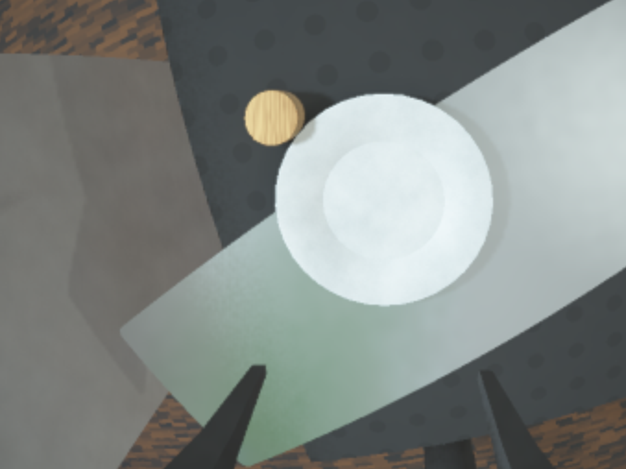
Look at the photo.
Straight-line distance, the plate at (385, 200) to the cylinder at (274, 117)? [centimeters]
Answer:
Just about 12.4 centimeters.
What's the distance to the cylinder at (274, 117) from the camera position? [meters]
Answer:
The cylinder at (274, 117) sits about 0.376 meters away.
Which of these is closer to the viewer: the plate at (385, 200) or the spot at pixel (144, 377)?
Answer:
It's the plate at (385, 200).
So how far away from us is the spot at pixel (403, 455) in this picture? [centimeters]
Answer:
Depth: 135.4 centimeters.
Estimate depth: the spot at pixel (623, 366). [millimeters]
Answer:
417 millimeters from the camera.
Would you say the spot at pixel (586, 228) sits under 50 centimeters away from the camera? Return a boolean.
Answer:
true
